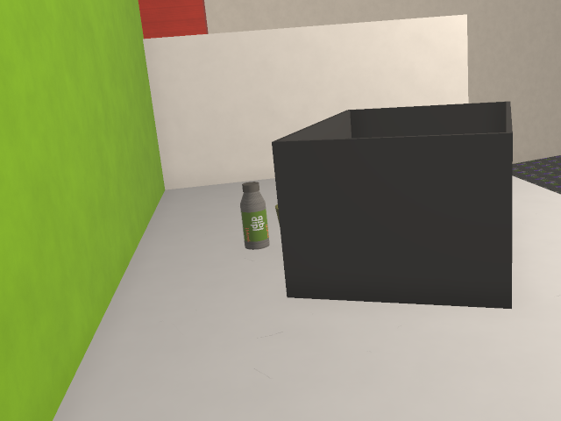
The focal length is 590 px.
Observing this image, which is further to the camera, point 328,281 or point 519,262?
point 519,262

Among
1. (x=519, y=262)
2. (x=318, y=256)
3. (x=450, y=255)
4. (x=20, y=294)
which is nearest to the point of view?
(x=20, y=294)

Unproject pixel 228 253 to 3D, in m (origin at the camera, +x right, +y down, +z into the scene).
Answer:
(-0.092, 0.077, 1.045)

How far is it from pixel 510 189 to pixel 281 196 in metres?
0.291

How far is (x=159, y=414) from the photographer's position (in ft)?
1.896

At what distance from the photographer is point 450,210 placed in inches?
28.01

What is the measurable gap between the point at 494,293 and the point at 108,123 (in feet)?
2.220

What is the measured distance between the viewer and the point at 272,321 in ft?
2.478

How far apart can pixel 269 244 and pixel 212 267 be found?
134mm

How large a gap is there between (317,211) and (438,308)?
200 mm

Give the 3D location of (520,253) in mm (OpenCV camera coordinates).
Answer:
(377, 67, 903)

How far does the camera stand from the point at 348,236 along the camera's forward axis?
2.523 feet

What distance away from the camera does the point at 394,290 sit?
766 mm

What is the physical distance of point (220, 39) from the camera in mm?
1579

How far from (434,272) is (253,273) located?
31.0 centimetres

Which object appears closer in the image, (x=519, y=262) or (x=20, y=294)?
(x=20, y=294)

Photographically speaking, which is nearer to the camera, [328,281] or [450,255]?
[450,255]

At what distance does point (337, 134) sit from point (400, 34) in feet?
2.334

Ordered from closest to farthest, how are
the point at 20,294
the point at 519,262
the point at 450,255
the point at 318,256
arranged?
the point at 20,294 < the point at 450,255 < the point at 318,256 < the point at 519,262

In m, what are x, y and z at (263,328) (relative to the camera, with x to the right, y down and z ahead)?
(-0.021, 0.148, 0.738)

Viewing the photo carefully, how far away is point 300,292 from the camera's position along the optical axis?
81.7 cm

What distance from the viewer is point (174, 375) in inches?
25.48

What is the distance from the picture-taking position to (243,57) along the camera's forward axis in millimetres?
1596
